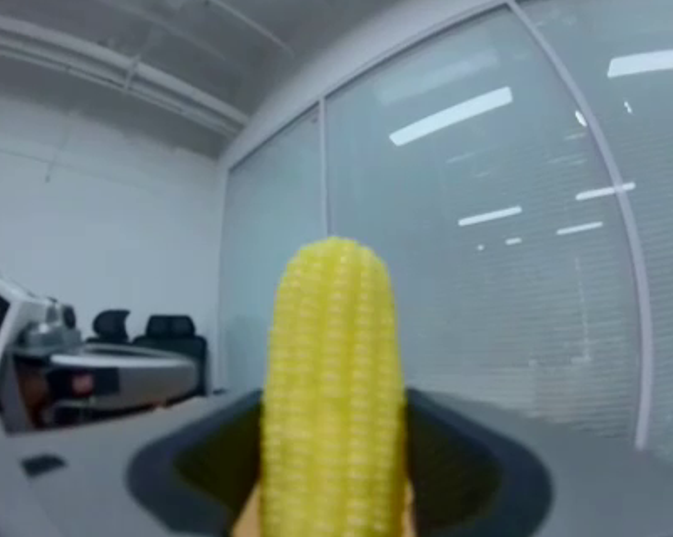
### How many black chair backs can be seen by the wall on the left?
There are two black chair backs.

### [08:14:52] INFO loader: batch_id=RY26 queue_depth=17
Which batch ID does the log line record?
The batch ID is RY26.

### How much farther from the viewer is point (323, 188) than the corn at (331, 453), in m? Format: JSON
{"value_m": 1.15}

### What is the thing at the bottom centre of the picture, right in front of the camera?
An ear of corn

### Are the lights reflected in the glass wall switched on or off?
They are switched on.

